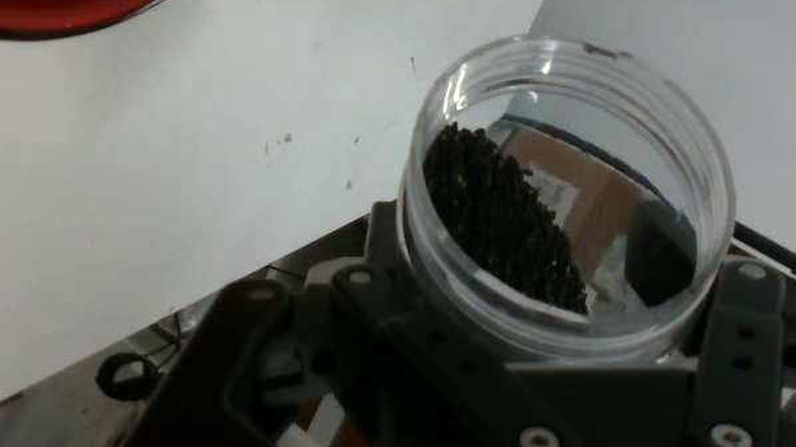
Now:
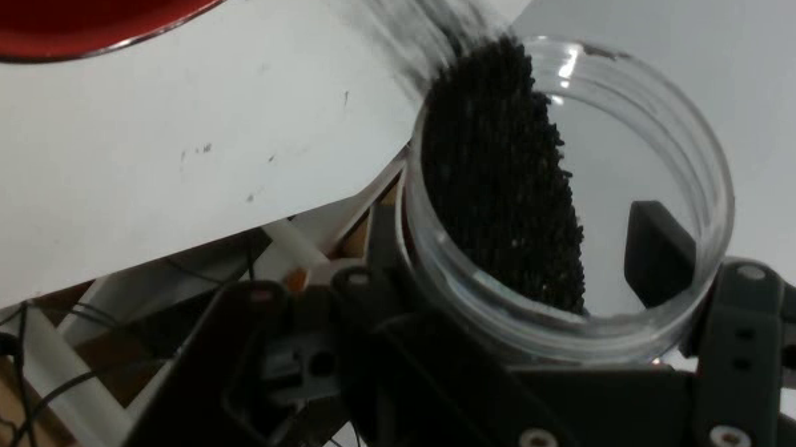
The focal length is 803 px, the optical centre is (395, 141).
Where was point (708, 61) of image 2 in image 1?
out of view
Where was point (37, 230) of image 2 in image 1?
[149, 246]
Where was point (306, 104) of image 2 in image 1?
[373, 78]
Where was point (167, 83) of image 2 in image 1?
[225, 78]
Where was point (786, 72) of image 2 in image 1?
out of view
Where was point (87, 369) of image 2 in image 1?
hidden
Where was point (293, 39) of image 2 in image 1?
[336, 12]
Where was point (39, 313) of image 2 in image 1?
hidden
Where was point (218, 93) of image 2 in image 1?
[280, 81]
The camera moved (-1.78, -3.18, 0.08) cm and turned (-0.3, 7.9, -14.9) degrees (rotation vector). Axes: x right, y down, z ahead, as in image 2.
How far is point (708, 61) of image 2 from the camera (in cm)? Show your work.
Match in image 1: out of view, so can't triangulate
Depth by eye ≈ 100.7 cm
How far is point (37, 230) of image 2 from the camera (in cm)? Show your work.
Match in image 1: (149, 246)
Lens distortion: small
With the camera's turn undone = (149, 246) rotated by (0.3, -7.9, 14.9) degrees = (3, 162)
Parallax in y = 162 − 230 = -68 px
Pixels from centre = 162 − 141 = 21 px
Depth = (focal length × move down − pixels from centre × move ahead) / parallax = (803 × (-3.18) − 21 × 0.08) / (-68) = (-2553.54 − 1.68) / (-68) = -2555.22 / (-68) = 37.6 cm
